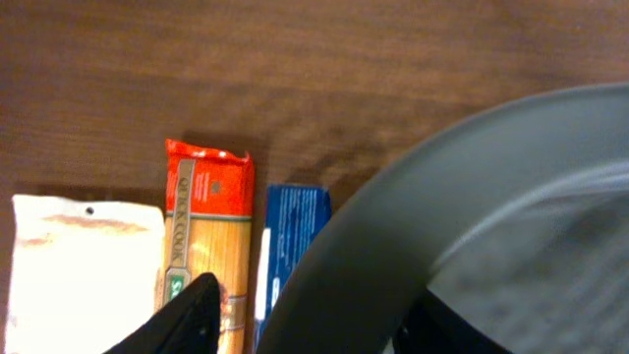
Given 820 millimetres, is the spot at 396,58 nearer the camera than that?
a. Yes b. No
a
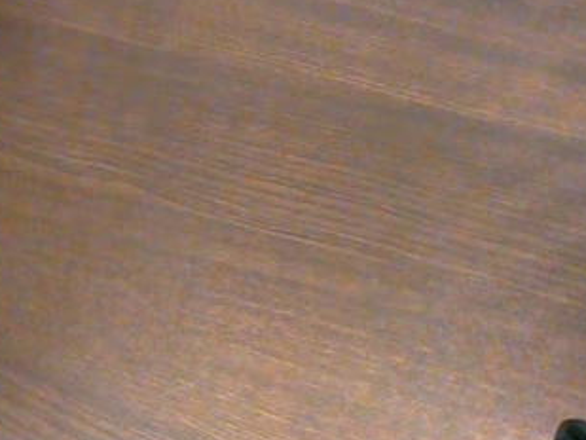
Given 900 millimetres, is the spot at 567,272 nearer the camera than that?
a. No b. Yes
b
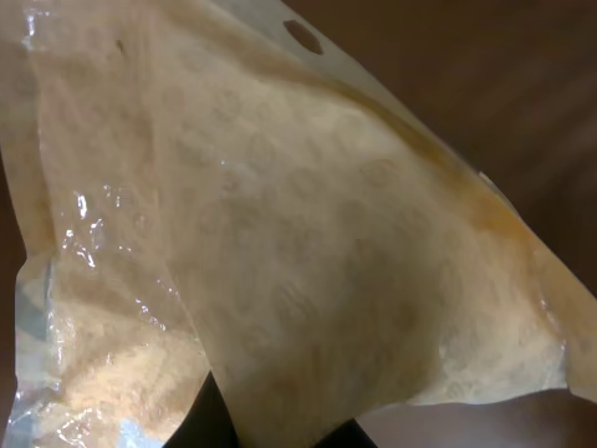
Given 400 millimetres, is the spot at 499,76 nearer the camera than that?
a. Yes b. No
a
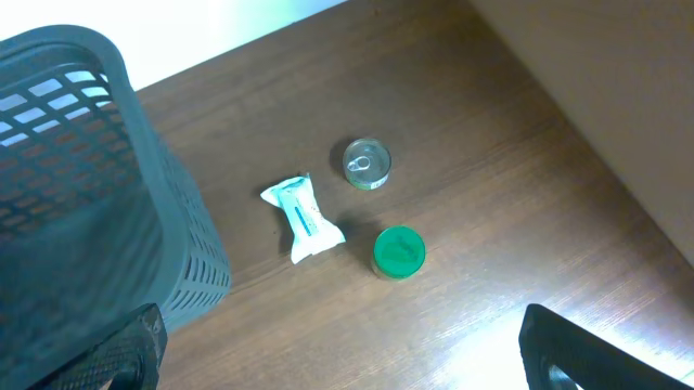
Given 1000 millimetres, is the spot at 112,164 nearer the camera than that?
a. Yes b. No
a
